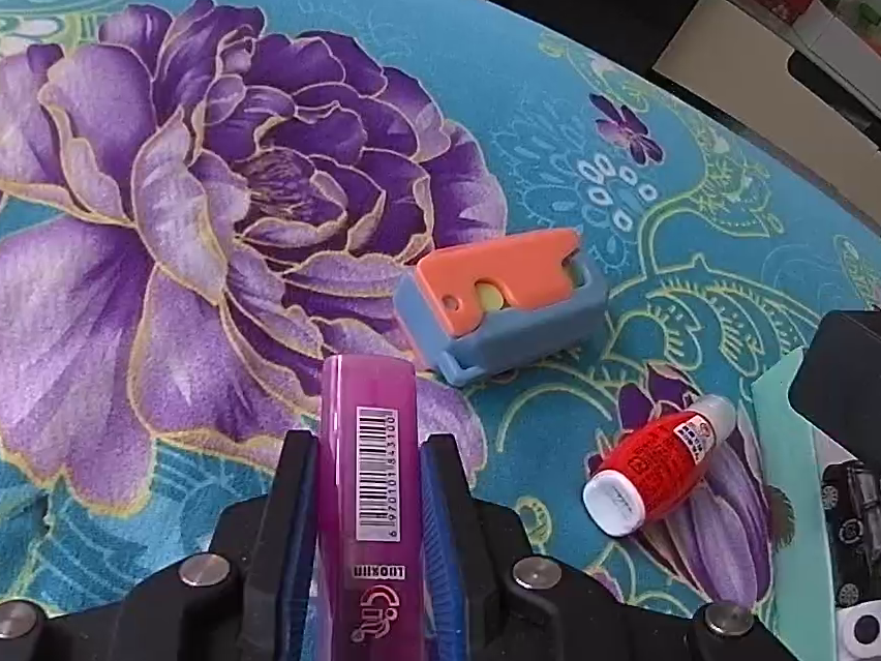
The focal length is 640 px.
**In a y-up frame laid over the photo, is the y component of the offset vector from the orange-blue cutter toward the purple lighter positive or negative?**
negative

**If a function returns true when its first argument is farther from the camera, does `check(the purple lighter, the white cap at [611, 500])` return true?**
no

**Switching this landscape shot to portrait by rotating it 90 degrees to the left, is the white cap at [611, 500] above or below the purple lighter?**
above

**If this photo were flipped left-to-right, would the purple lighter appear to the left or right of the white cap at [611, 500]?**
right

